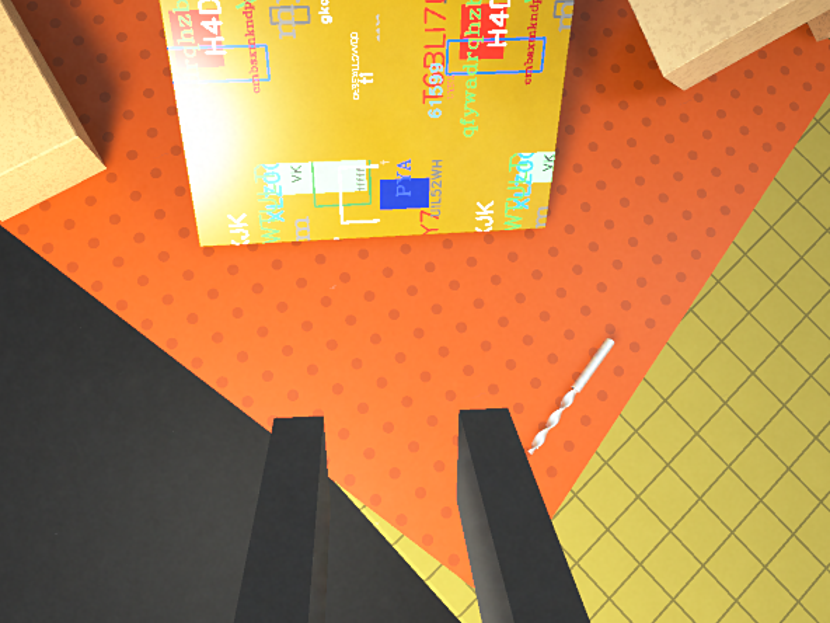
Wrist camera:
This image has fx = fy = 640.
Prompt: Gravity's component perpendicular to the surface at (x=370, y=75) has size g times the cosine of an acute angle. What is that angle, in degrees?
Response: 40°.

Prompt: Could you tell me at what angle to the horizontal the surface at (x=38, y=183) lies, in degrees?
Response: 90°.

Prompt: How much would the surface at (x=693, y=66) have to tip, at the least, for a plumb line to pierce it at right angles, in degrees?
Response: 90°.

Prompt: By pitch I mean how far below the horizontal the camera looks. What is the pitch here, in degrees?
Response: 78°.

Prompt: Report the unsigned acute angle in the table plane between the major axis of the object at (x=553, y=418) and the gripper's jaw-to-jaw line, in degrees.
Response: 49°.

